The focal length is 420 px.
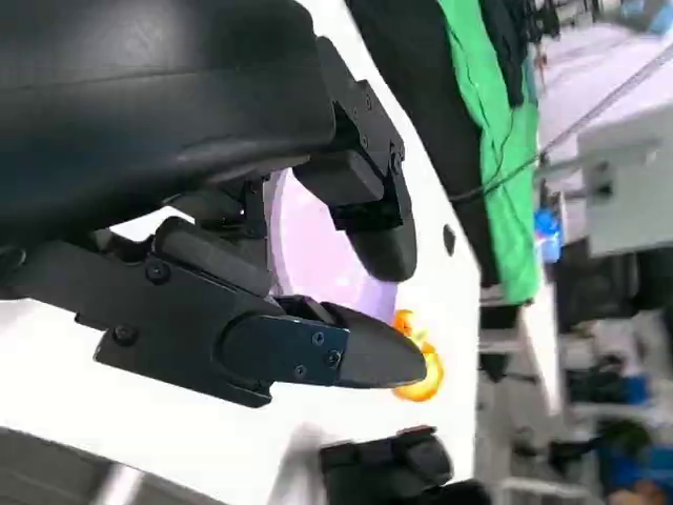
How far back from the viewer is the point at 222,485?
25.8cm

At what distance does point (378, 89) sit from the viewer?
1.851ft

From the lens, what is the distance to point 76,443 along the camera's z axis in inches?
7.66

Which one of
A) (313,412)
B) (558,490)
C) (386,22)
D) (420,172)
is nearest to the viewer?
(313,412)

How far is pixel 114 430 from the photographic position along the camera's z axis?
0.686 feet

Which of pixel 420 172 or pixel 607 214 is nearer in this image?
pixel 420 172

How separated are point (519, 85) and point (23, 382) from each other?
986 millimetres

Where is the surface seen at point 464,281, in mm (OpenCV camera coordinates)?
(222, 50, 752)

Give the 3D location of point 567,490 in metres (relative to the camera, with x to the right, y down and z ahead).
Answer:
(1.239, 1.307, 2.251)

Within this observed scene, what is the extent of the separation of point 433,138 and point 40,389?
605 millimetres

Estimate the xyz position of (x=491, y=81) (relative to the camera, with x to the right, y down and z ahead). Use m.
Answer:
(0.258, -0.299, 0.711)

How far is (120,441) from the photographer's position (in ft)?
0.692

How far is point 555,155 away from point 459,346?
1.344 meters

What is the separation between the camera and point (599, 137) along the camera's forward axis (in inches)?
46.83

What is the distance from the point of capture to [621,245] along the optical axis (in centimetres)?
97.6

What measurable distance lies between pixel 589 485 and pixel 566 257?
1565mm

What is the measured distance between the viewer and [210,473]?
0.252 m

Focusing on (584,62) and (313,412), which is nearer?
(313,412)

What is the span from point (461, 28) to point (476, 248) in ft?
1.271

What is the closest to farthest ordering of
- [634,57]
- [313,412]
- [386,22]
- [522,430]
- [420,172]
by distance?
[313,412] < [386,22] < [420,172] < [634,57] < [522,430]

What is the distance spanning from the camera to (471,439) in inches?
26.27

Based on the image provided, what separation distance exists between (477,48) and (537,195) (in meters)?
0.717

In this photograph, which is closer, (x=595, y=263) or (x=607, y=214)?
(x=607, y=214)
